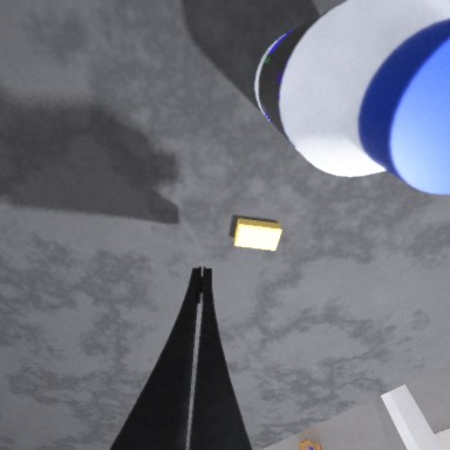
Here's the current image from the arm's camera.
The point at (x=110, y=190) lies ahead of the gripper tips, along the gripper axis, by 2 in.
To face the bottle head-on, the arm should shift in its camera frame up.
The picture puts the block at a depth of 7 in.
